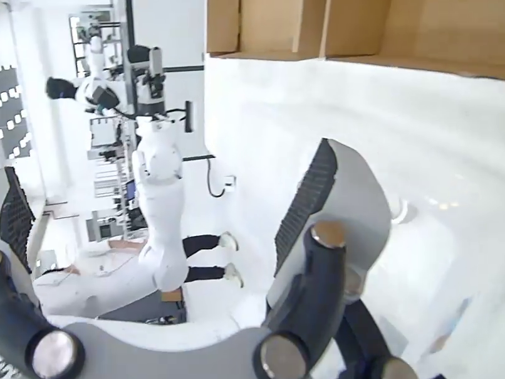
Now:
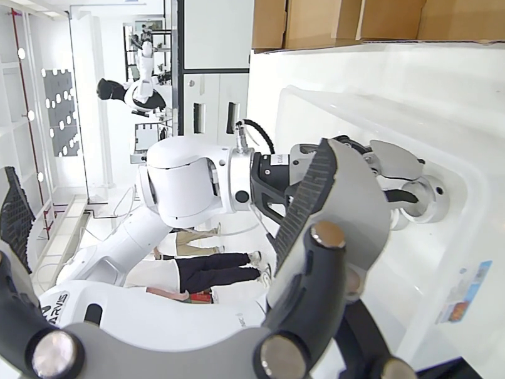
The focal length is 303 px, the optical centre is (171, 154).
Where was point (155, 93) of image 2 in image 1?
[107, 89]
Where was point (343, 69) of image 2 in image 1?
[302, 78]
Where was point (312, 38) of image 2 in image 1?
[268, 42]
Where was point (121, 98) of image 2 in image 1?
[72, 96]
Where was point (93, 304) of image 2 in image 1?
hidden
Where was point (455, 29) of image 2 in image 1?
[419, 47]
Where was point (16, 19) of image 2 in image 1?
out of view
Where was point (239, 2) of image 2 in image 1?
out of view
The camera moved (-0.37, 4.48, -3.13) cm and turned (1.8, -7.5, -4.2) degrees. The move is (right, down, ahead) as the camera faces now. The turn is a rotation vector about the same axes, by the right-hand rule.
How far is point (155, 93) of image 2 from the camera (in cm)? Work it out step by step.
Same point in image 1: (107, 89)
Lens distortion: small
Corrected for the turn = (107, 89) rotated by (-1.8, 7.5, 4.2) degrees = (152, 97)
Disparity in y = 97 - 93 = 4 px, too small to triangulate
Depth ≈ 223.8 cm
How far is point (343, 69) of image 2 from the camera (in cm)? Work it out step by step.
Same point in image 1: (302, 78)
Lens distortion: too large to triangulate
Depth ≈ 43.9 cm
